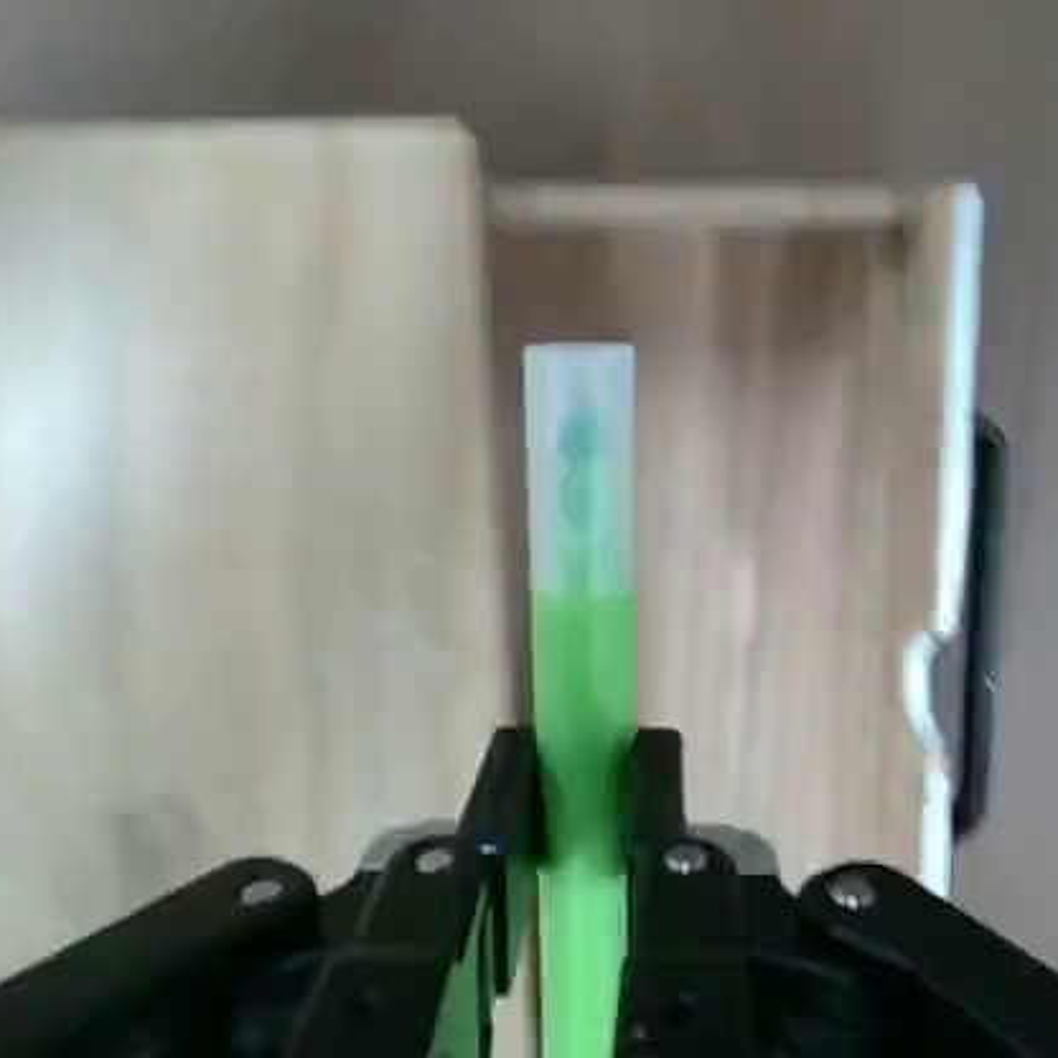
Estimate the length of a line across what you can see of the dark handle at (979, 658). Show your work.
Physical size ≈ 21.6 cm
Endpoints: (969, 833), (993, 422)
Size in the image = √((993 − 969)² + (833 − 422)²) = 412 px
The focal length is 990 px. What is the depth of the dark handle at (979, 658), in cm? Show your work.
Distance = focal length × physical size / size in the image = 990 × 21.6 / 412 = 51.9 cm
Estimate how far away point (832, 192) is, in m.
0.443
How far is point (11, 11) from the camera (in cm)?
40.1
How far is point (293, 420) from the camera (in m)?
0.250
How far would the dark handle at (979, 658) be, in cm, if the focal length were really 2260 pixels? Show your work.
Distance = focal length × physical size / size in the image = 2260 × 21.6 / 412 = 118.5 cm
